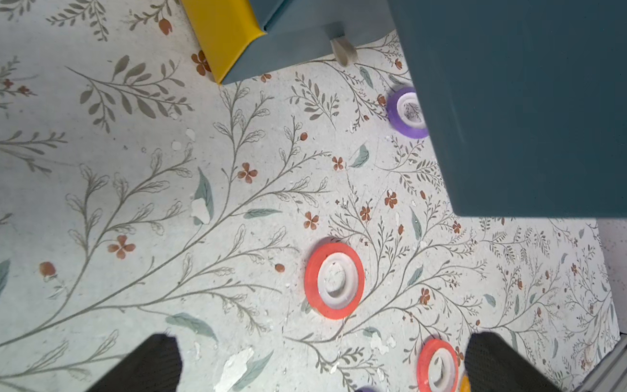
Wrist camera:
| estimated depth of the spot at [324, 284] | 26 centimeters |
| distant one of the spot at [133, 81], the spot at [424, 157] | the spot at [424, 157] |
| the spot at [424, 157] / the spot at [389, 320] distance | 16 centimeters |
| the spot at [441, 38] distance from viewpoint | 9 centimeters |
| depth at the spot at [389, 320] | 29 centimeters |
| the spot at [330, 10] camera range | 17 centimeters |
